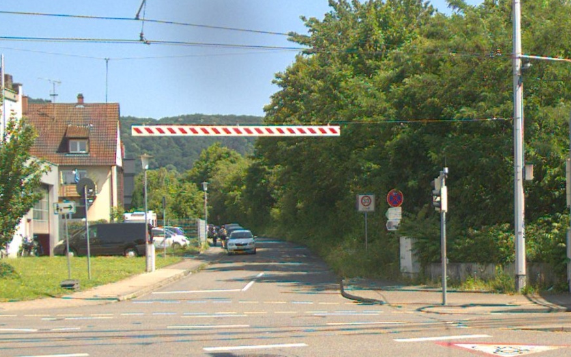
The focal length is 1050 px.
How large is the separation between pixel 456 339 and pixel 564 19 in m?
16.8

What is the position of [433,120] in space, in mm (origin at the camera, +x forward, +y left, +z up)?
(35490, -4993, 1887)

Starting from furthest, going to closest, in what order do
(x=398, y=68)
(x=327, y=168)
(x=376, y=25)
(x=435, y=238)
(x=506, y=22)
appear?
(x=327, y=168), (x=376, y=25), (x=398, y=68), (x=506, y=22), (x=435, y=238)

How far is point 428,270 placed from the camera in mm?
32042

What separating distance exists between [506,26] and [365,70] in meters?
10.7

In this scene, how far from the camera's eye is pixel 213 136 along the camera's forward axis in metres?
28.0

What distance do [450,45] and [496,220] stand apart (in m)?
5.40

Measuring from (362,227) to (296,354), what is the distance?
105 feet

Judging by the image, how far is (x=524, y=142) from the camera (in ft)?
99.8

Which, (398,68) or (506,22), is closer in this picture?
(506,22)

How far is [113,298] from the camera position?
2949 cm

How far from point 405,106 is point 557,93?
285 inches

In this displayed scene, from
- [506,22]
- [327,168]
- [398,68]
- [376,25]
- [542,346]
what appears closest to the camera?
[542,346]

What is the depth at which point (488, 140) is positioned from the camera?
105 feet

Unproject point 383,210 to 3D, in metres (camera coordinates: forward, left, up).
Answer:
(38.25, -3.59, -1.09)

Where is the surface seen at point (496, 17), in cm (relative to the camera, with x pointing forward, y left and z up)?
(3081, -620, 453)

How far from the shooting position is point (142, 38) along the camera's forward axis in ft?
59.2

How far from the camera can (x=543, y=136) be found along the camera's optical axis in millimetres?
30442

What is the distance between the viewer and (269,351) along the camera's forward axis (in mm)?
14740

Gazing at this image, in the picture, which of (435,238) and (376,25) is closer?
(435,238)

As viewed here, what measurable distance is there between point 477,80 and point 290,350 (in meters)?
18.9

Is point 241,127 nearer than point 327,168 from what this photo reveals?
Yes

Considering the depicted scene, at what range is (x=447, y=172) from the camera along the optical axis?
33374 millimetres
